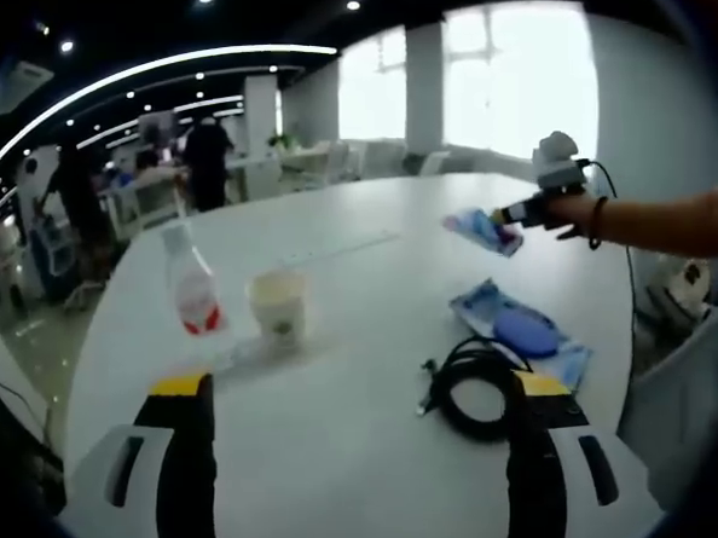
**Does the camera see pixel (380,324) from a shorter distance than pixel (398,137)? True or false?**
True.

**Tell me how far into the scene pixel (273,314) sits, measured from the camera. Use cm.**
25.8 cm.

**Compute the depth of pixel (209,100) in camera coordinates. Use cm.**
432.3 cm.

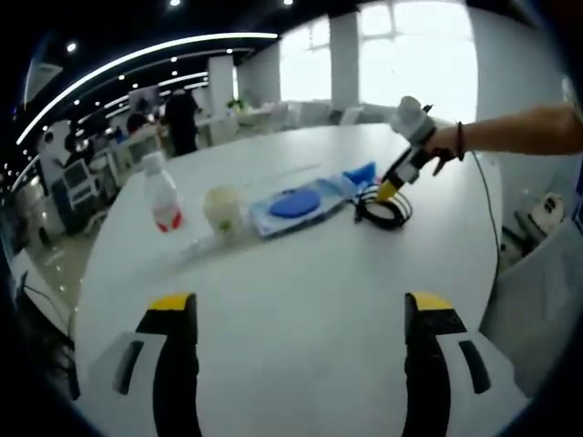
**Does the camera see pixel (304,238) from a shorter distance than pixel (369,153)? True or false?**
True.

**Tell me how far into the scene pixel (230,58) sits, measured from the camera. Use cm.**
397.2 cm.

**Compute the depth of pixel (264,324) in camera coordinates. Use cm.**
19.5 cm.

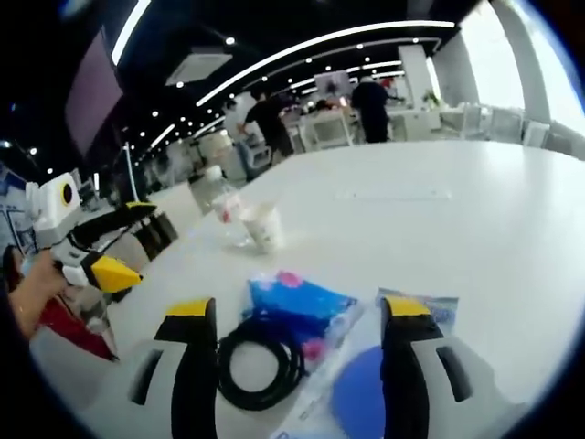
**Does the camera see pixel (357,62) from a shorter distance than pixel (246,293)? True or false?**
False.

**Tell me how far into the scene pixel (171,73) sits, measured from the camera. Use cm.**
195.5 cm.

**Compute the depth of pixel (252,303) in camera coordinates. Use cm.**
22.7 cm.

